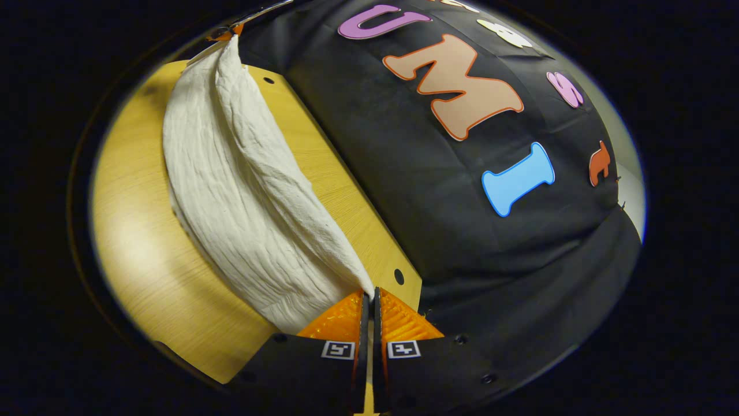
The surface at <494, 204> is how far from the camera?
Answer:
45.3 cm
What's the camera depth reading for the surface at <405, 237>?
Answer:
61.0 cm
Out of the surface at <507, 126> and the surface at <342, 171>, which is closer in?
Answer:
the surface at <507, 126>
